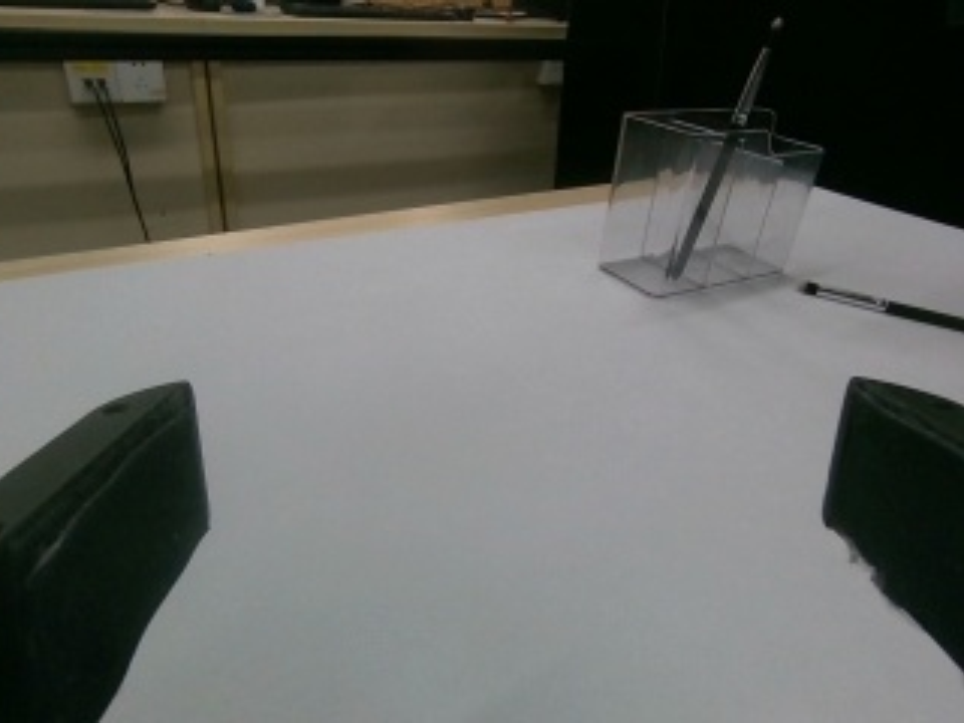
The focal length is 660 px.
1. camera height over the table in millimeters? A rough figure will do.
162 millimetres
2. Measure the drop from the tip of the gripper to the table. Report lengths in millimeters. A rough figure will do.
99 millimetres
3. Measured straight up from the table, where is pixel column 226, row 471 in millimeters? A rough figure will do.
0 millimetres
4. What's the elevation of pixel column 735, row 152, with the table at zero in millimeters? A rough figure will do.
88 millimetres
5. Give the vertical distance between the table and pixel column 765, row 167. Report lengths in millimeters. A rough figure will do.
78 millimetres
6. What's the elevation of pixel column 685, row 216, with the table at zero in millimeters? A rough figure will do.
52 millimetres
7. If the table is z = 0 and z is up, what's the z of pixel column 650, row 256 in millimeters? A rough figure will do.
24 millimetres
